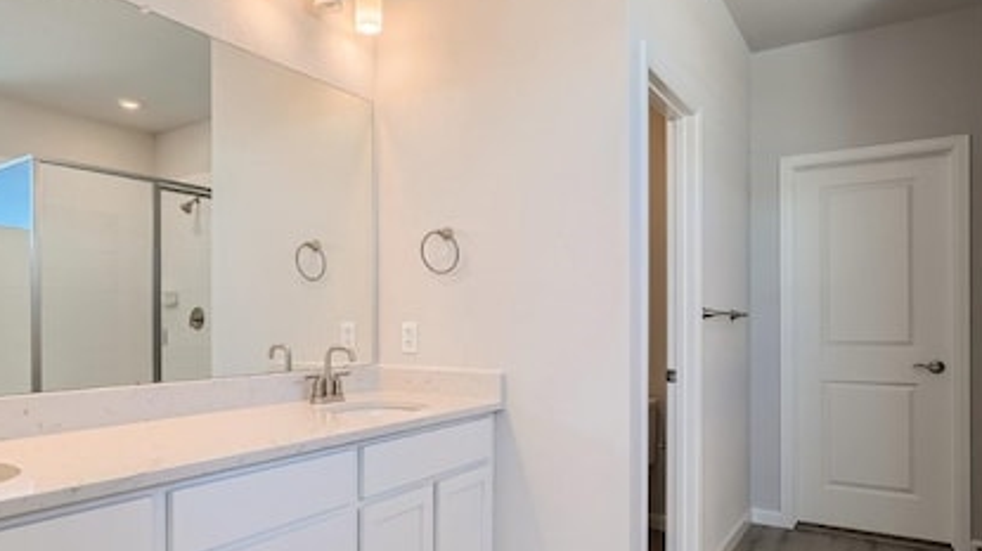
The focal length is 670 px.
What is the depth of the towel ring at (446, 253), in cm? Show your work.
Edges: (440, 227), (440, 276)
Actual size: about 18.3 cm
Apparent size = 276 - 227 = 49 px
Distance from the camera = focal length * actual size / apparent size = 670 * 18.3 / 49 = 250.2 cm
